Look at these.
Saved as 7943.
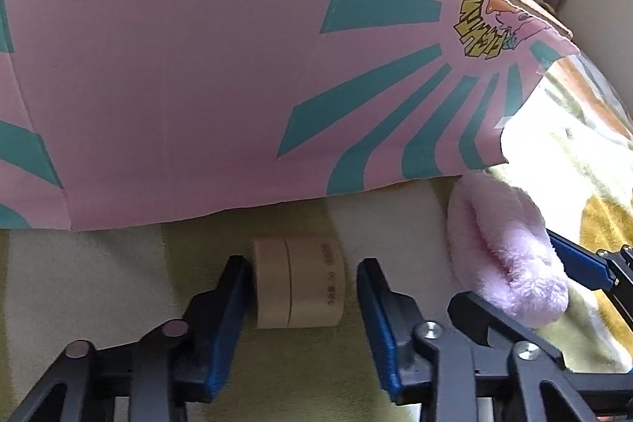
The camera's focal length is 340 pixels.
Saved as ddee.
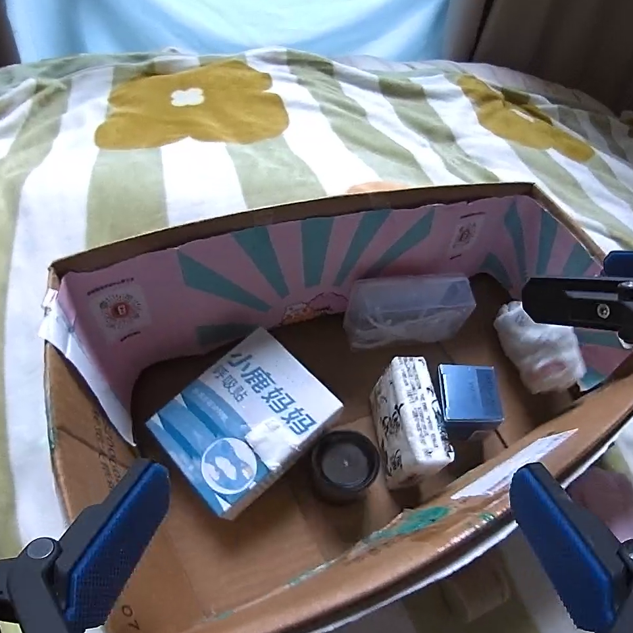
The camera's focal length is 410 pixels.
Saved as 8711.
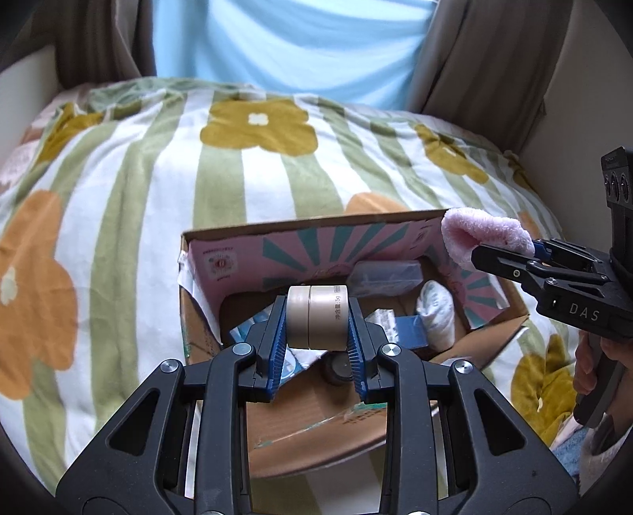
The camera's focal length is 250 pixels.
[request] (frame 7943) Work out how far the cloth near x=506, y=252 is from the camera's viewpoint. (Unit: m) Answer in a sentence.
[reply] I'd estimate 0.119 m.
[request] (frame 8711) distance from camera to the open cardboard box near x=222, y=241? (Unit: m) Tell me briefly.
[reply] 0.182 m, roughly.
